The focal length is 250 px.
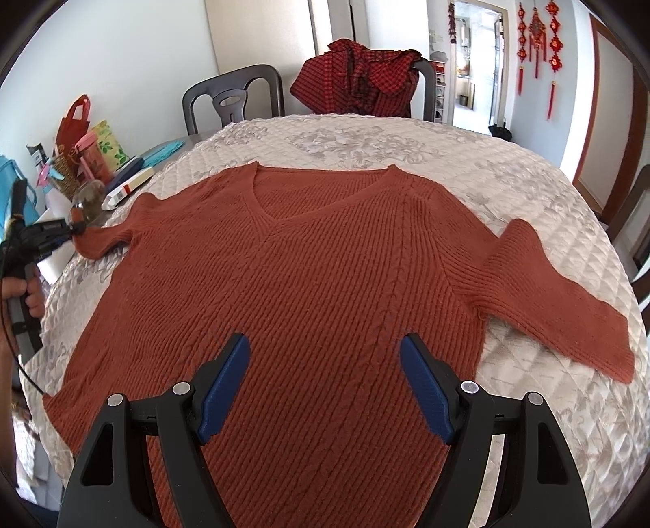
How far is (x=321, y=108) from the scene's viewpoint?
69.1 centimetres

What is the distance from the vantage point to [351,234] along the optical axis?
20.2 cm

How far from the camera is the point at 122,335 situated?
0.154 meters

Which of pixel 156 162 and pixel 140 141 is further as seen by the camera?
pixel 140 141

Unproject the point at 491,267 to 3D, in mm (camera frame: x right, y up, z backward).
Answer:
(115, 4, -144)

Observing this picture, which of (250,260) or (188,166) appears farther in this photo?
(188,166)

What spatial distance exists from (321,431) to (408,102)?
792 mm

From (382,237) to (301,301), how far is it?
0.275 ft

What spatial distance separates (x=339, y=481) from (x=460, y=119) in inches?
165.18

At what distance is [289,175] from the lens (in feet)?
0.967

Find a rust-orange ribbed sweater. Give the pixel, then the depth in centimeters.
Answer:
[317,284], 17.2 centimeters

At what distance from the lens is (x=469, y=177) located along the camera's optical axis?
0.269 m

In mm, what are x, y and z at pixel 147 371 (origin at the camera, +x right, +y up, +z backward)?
(-122, -68, -132)

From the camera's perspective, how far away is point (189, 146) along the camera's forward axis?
549mm

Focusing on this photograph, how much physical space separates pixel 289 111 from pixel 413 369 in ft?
2.997

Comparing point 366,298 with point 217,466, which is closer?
point 217,466

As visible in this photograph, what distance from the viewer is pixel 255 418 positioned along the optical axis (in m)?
0.114

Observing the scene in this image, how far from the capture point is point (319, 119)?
49.8 cm
